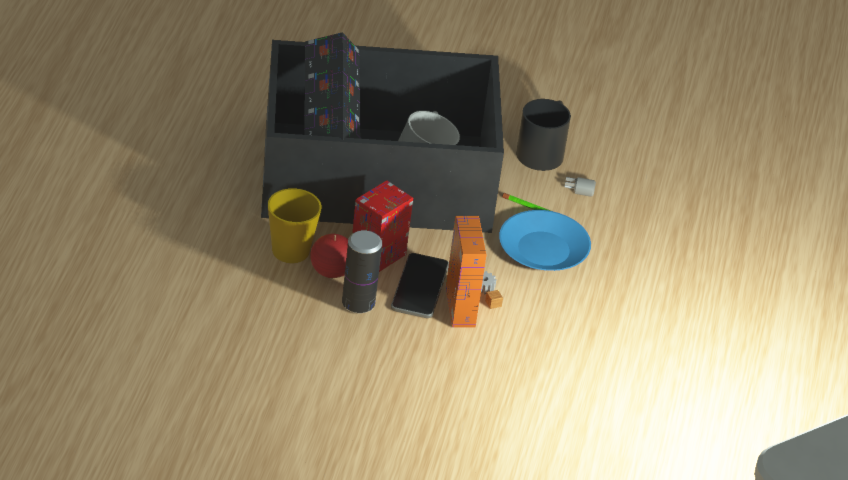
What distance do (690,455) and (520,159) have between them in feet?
2.347

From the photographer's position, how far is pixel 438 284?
4.056 metres

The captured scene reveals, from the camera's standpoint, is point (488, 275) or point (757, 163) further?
point (757, 163)

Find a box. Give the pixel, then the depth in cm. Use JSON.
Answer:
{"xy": [465, 271], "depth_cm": 391.8}

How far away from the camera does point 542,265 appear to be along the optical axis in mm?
4121

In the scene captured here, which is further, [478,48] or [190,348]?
[478,48]

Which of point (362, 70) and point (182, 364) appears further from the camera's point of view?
point (362, 70)

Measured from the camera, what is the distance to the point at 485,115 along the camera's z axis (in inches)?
169.25

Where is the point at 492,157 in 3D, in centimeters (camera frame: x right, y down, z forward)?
(11.0, -13.2, 407.3)

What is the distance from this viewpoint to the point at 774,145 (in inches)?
174.43

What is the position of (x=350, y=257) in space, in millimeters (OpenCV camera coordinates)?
(-114, 27, 3930)

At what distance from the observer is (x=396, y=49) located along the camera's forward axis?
4.249 metres

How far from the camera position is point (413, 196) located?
4.124 m

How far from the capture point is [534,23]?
15.210 feet

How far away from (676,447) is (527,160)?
0.681 metres

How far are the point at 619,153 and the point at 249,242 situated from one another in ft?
2.270

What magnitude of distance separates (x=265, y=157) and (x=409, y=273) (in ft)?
0.972

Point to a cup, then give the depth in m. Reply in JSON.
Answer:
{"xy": [293, 223], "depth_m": 4.001}

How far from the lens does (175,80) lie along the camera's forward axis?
14.448 ft
